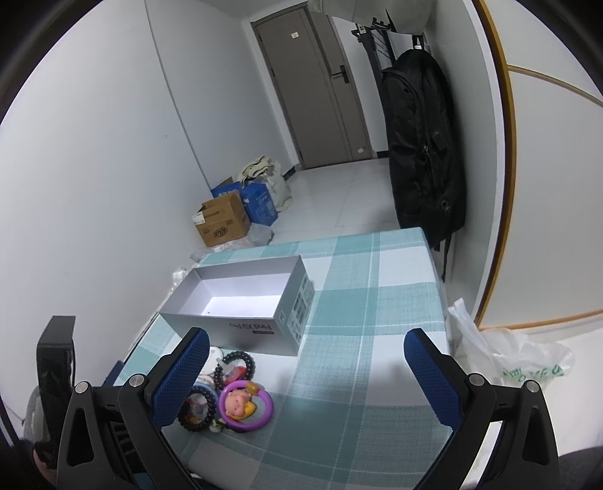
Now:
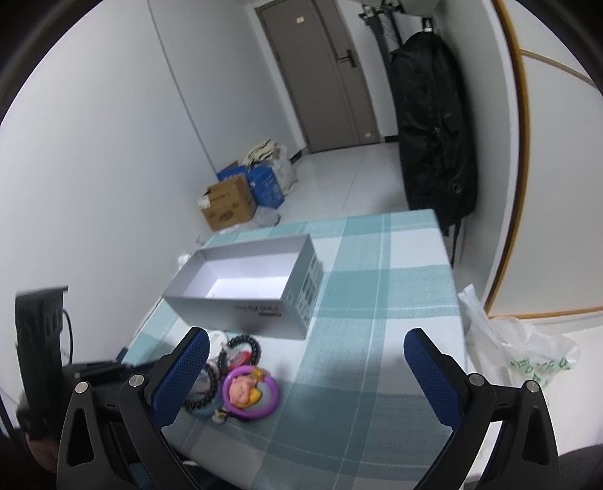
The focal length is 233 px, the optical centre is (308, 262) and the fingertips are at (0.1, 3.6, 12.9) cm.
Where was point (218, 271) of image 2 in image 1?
[212, 289]
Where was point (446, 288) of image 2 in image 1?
[433, 305]
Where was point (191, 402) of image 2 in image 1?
[188, 414]
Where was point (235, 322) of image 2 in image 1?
[230, 339]
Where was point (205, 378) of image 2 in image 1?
[200, 395]
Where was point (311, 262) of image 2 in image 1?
[302, 282]
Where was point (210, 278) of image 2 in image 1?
[206, 296]
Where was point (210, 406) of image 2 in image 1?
[207, 418]
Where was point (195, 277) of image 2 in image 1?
[191, 296]
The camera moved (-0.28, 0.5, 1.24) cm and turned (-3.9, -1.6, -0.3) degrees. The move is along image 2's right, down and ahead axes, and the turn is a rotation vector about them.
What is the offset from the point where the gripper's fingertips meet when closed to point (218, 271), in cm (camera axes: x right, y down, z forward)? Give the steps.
In image 1: (212, 289)
Lens distortion: small
Without the rotation = (212, 289) rotated by (3.9, 1.6, 0.3) degrees = (220, 272)
Shift in x = 220 - 218 = 2 px, too small to triangulate
Estimated depth ≈ 33.7 cm
Right of the camera ≈ -13.8 cm
Down from the camera ≈ 1.4 cm
From the fingertips = (right, down, depth) - fingertips = (-13.8, 1.4, 33.7) - (0.1, 3.6, 12.9) = (-13.9, -2.2, 20.8) cm
Would closing now pinch that exact spot? no
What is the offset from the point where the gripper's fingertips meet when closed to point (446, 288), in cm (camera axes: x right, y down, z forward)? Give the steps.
In image 1: (433, 305)
Lens distortion: too large to triangulate
Estimated depth ≈ 20.9 cm
Right of the camera ≈ 14.3 cm
Down from the camera ≈ 2.7 cm
From the fingertips = (right, down, depth) - fingertips = (14.3, 2.7, 20.9) - (0.1, 3.6, 12.9) = (14.2, -0.9, 8.0) cm
Would closing now pinch that exact spot? no
